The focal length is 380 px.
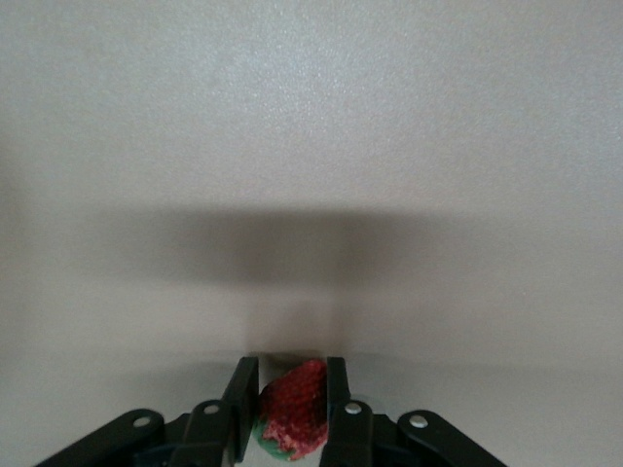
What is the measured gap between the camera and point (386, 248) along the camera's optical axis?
0.488 feet

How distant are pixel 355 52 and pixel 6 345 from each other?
181 millimetres

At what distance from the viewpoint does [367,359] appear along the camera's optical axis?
0.520 feet

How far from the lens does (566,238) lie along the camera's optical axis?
0.490 feet

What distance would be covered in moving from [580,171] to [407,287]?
80mm

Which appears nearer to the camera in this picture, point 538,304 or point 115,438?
point 115,438

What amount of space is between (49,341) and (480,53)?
0.665 feet

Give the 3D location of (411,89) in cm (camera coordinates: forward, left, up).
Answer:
(13.7, -3.5, 5.4)

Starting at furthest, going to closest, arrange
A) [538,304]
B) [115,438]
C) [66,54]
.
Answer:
[538,304], [66,54], [115,438]

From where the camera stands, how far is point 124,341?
0.510ft

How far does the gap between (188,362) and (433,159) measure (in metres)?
0.129

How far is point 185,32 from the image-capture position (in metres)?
0.132

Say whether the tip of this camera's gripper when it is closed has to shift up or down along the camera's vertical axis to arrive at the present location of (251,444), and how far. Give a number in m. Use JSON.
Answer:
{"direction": "down", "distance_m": 0.028}

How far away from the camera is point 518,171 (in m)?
0.143

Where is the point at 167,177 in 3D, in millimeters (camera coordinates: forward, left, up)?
(142, 55, 23)

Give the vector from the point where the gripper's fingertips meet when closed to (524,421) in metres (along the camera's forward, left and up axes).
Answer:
(0.002, -0.103, -0.020)

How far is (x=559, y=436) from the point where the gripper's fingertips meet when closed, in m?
0.123

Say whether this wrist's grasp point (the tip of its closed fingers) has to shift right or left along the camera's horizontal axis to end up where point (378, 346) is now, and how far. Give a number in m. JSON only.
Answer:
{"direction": "right", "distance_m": 0.037}

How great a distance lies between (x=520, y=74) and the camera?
136mm

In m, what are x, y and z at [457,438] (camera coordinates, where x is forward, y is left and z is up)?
(0.102, -0.039, -0.055)

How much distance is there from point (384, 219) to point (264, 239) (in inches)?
1.87

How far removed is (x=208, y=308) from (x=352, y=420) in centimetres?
7.3

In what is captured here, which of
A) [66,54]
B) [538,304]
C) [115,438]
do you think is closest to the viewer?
[115,438]

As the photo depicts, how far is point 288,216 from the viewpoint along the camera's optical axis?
14.6 centimetres

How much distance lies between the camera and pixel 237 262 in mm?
149

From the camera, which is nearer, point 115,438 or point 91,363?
point 115,438

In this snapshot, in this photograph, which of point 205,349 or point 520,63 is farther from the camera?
point 205,349
